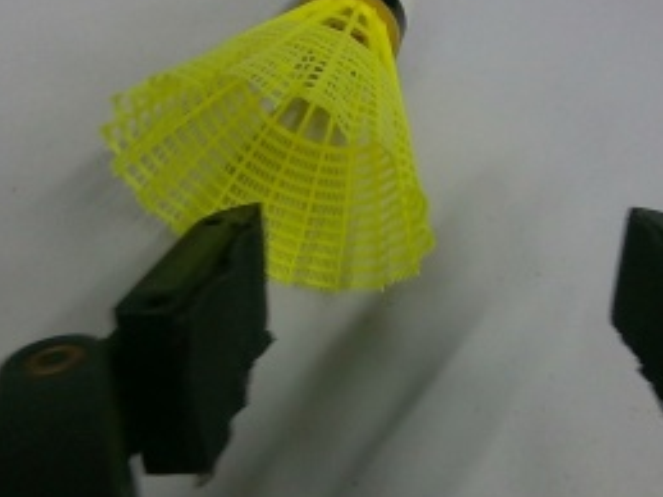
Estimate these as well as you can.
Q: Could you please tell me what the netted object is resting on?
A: A plain white surface
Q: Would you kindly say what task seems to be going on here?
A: The gripper seems to be moving in to pick up a yellow shuttlecock.
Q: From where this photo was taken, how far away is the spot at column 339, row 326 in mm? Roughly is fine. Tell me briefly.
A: Close to 133 mm.
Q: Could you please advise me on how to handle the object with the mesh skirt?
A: Hold it gently, preferably by its firmer base, so the thin mesh isn't crushed or bent.
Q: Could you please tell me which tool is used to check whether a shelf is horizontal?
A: A spirit level
